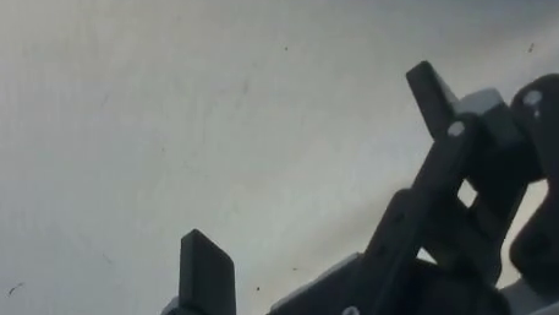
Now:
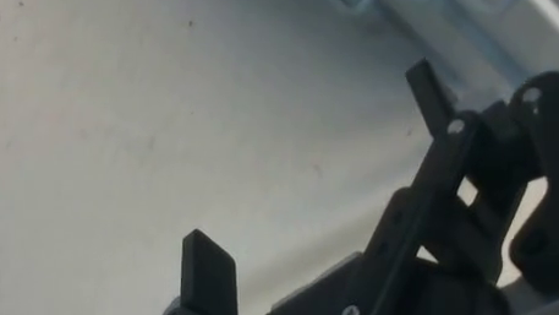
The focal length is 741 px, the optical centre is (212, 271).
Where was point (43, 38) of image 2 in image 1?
out of view
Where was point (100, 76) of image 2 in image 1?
[189, 20]
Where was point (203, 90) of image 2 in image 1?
[296, 23]
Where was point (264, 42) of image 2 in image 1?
out of view
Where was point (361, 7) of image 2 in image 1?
out of view
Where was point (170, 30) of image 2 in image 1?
out of view
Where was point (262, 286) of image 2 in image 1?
[370, 222]
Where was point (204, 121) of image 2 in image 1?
[299, 56]
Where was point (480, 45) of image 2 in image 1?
out of view
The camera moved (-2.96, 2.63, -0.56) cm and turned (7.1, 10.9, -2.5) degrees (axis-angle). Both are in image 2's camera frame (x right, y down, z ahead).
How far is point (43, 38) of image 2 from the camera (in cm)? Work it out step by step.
Same point in image 1: out of view, so can't triangulate
Depth by eye ≈ 50.5 cm
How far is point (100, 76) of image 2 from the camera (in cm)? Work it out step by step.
Same point in image 1: (189, 20)
Lens distortion: small
Corrected for the turn = (189, 20) rotated by (-7.1, -10.9, 2.5) degrees = (57, 111)
Shift in x = 57 - 100 = -43 px
Pixels from centre = 57 - 212 = -155 px
Depth = (focal length × move right - pixels from centre × move ahead) / shift = (741 × (-2.96) - (-155) × (-0.56)) / (-43) = (-2193.36 - 86.8) / (-43) = -2280.16 / (-43) = 53.0 cm
